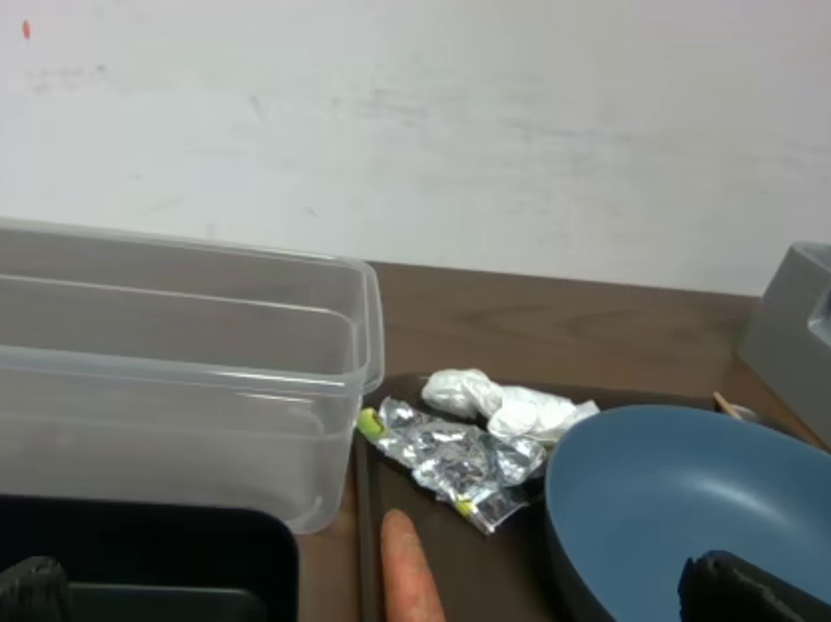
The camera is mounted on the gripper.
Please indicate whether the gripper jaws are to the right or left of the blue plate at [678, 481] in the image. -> left
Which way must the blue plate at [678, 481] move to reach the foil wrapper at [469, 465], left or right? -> left
